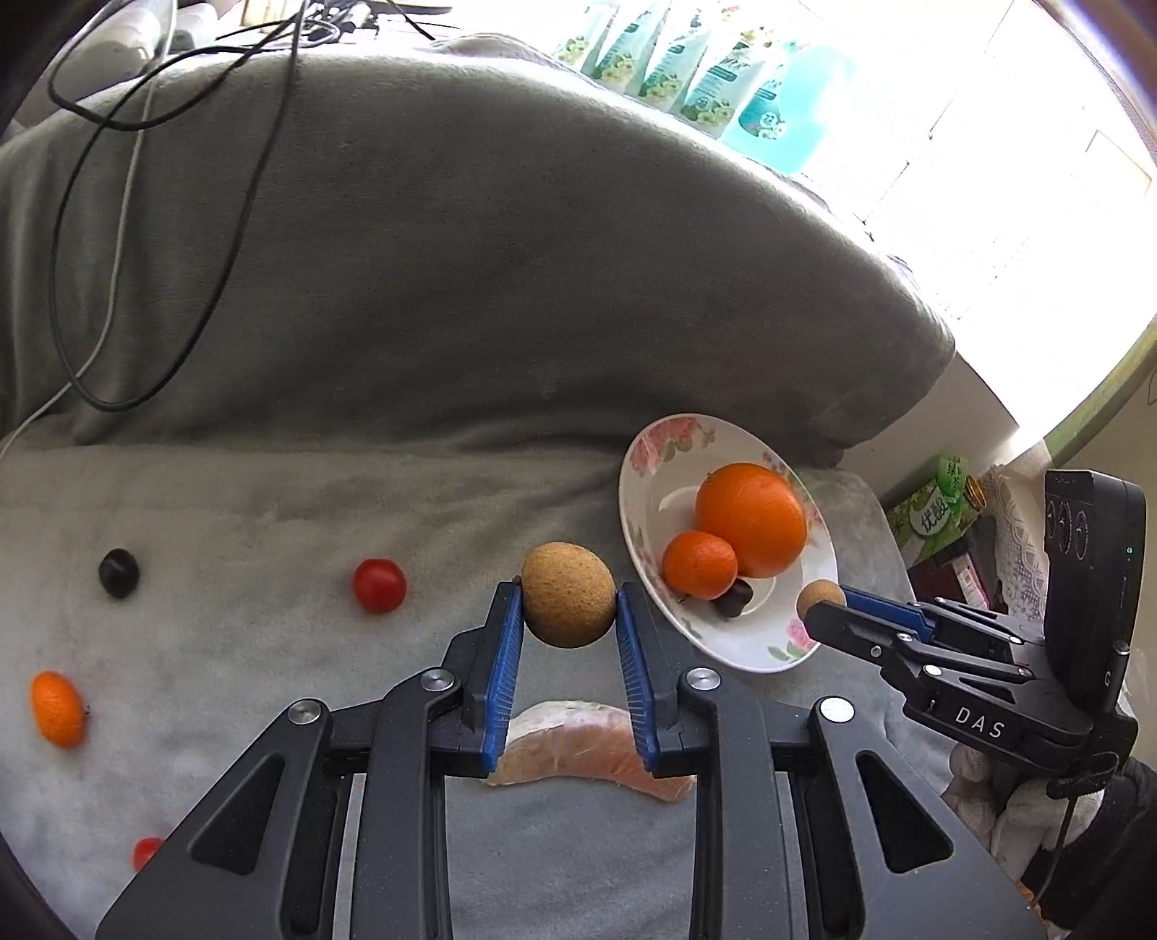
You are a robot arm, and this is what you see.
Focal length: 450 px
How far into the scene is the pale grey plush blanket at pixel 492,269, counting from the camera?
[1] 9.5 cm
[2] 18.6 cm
[2]

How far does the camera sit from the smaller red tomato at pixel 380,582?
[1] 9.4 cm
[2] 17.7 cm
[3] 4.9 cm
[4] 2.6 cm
[2]

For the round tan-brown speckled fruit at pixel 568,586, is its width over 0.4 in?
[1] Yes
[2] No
[1]

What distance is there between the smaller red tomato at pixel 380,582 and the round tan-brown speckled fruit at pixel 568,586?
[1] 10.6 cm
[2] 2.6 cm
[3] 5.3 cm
[1]

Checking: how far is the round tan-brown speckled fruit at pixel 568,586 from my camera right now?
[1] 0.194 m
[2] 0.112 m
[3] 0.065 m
[2]

